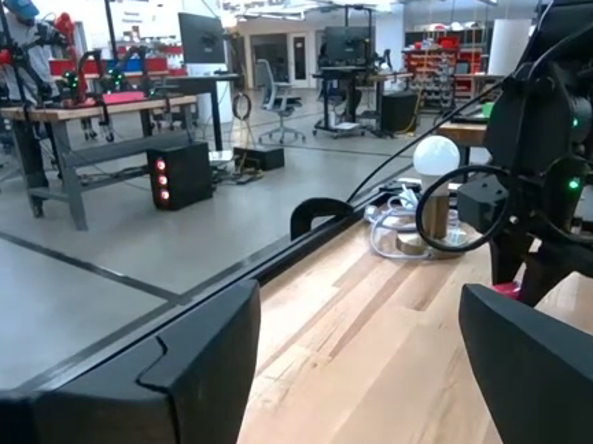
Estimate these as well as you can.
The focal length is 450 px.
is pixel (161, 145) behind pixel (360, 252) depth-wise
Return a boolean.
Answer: True
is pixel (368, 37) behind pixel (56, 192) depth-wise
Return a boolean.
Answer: True
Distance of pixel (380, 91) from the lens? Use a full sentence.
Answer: The camera depth at pixel (380, 91) is 456 cm.
